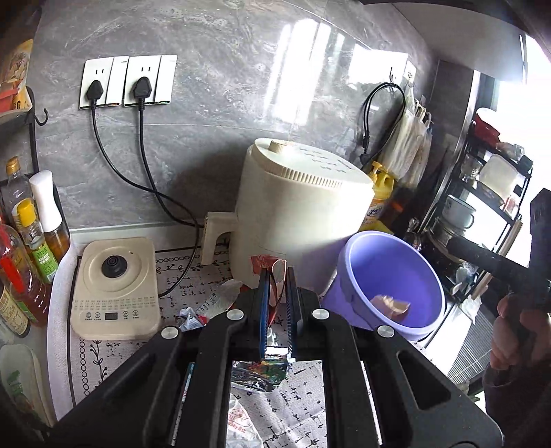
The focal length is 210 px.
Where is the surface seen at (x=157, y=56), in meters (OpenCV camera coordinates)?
(-0.191, -0.269, 0.227)

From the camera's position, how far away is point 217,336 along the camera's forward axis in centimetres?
6.5

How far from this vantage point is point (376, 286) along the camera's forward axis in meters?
0.380

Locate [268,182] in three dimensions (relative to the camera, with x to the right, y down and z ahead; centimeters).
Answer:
(-0.7, -4.8, 26.2)

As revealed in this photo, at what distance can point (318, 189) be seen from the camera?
0.253 metres

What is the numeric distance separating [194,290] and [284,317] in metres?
0.175

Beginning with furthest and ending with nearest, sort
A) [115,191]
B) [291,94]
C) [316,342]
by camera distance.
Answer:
[291,94] > [115,191] > [316,342]

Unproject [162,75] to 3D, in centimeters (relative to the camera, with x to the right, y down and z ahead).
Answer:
(-18.4, -23.9, 25.0)

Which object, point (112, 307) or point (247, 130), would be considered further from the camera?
point (247, 130)

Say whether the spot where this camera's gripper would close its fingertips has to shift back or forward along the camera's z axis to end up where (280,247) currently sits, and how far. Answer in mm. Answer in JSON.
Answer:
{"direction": "forward", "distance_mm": 168}

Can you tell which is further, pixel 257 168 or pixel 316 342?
pixel 257 168

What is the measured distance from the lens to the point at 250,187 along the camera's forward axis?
299 mm

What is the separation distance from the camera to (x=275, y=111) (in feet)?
1.300

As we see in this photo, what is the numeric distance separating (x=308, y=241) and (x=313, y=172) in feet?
0.318

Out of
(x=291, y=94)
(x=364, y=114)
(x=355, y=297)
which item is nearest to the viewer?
(x=355, y=297)

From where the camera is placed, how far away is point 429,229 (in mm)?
645

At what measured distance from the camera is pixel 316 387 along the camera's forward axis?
0.253m

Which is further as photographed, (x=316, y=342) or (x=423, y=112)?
(x=423, y=112)

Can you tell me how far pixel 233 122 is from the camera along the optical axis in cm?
37.3

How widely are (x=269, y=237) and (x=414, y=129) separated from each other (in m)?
0.589

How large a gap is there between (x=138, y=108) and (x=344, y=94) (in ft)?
1.490

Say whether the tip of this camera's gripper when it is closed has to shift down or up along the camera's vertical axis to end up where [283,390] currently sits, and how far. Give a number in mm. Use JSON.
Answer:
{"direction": "down", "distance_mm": 218}

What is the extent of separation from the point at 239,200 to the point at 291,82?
0.882 ft

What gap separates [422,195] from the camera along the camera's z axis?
65.7 centimetres

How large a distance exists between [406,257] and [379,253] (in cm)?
5.5

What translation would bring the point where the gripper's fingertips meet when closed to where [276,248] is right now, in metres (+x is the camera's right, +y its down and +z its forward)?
(0.002, 0.004, 0.169)

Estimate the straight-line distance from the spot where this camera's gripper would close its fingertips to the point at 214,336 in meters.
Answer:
0.069
